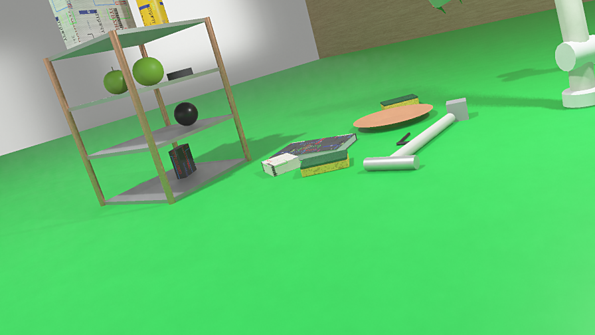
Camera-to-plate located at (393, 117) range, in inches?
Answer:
53.7 inches
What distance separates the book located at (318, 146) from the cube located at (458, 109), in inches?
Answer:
14.0 inches
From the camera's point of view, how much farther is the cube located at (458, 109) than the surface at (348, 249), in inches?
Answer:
19.7 inches
